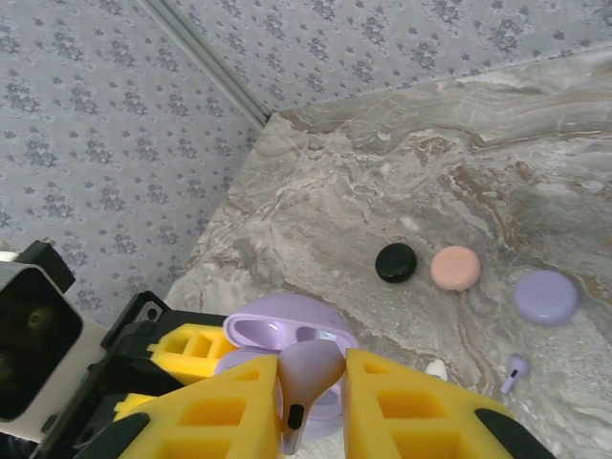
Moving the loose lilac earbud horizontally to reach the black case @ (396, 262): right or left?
Left.

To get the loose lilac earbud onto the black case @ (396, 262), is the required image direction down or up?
Up.

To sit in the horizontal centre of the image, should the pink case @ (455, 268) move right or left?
Left.

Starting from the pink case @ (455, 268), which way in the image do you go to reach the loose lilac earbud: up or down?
Down.

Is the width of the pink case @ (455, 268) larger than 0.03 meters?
Yes.

